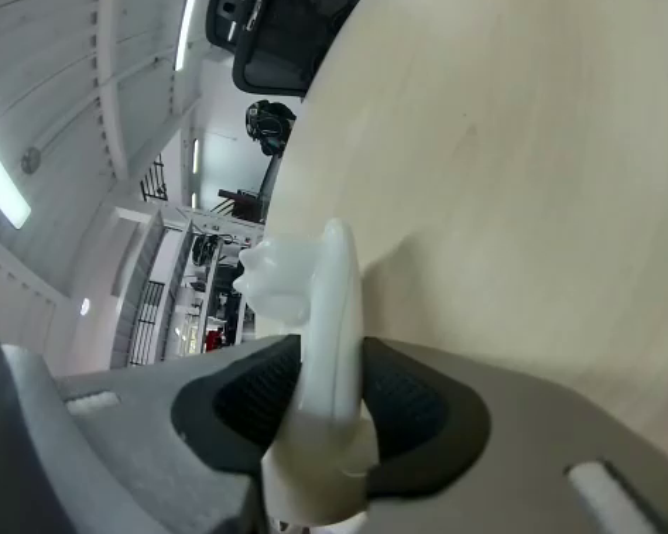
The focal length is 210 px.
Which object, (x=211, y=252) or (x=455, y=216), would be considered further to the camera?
(x=211, y=252)

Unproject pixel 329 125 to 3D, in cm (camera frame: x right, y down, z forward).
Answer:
(-0.6, -20.1, 26.3)

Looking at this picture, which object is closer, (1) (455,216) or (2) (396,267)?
(1) (455,216)

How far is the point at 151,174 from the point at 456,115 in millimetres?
5664

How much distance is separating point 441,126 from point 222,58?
200.29 inches

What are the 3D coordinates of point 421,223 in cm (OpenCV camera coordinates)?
(4.2, -2.0, 9.7)

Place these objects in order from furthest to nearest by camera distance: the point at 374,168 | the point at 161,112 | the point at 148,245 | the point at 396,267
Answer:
the point at 161,112 → the point at 148,245 → the point at 374,168 → the point at 396,267

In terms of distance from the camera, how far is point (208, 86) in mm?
2908

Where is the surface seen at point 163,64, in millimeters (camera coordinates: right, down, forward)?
(-2346, -2619, 1632)

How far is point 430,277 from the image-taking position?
8.9 cm

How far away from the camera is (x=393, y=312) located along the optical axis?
0.11 metres

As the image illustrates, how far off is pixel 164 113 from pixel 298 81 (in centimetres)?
367.7

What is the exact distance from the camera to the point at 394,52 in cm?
13.2

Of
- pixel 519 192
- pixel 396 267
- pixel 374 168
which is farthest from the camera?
pixel 374 168

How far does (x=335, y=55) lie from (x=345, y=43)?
55mm

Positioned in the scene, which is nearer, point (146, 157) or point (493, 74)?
point (493, 74)

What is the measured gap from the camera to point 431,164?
9.4cm

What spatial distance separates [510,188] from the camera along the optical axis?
0.06 meters

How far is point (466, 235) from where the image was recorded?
0.07 meters

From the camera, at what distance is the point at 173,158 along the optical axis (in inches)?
131.78

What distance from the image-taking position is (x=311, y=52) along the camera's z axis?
1.369ft

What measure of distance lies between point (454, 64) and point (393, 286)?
0.424 feet

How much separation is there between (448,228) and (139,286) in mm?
2512
